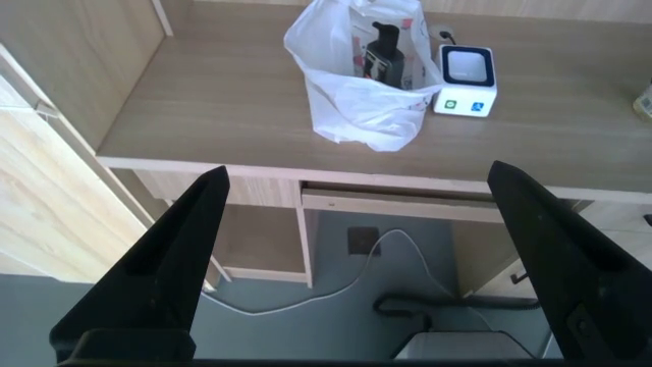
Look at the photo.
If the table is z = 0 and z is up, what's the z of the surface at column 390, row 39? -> 0.120 m
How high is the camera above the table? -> 0.406 m
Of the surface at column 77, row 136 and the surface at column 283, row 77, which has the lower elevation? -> the surface at column 283, row 77
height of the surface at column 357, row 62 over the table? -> 0.017 m
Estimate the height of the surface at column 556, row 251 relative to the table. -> 0.322 m
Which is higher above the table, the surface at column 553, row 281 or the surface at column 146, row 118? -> the surface at column 553, row 281
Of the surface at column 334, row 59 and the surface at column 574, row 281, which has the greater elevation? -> the surface at column 574, row 281
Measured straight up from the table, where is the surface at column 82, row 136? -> 0.037 m
